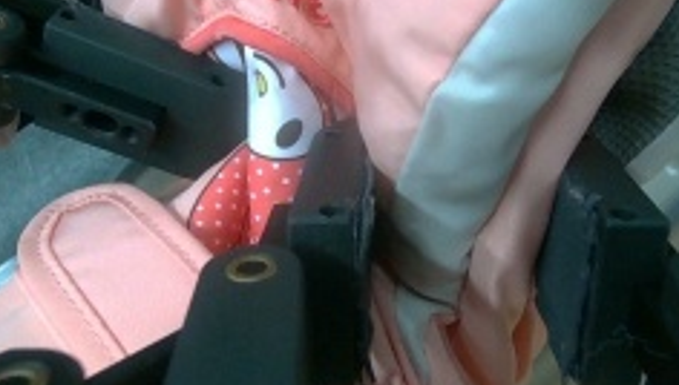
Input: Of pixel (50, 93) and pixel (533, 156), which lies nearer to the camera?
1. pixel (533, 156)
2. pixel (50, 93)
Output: 1
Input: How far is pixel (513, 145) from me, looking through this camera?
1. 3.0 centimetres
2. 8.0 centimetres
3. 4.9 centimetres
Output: 2
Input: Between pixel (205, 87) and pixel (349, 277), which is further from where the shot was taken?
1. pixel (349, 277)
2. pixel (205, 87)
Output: 2
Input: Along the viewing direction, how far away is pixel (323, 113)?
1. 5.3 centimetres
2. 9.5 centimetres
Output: 2
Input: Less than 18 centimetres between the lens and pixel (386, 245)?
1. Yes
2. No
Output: 1
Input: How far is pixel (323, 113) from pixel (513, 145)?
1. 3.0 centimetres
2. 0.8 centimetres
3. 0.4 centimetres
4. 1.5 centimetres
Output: 1
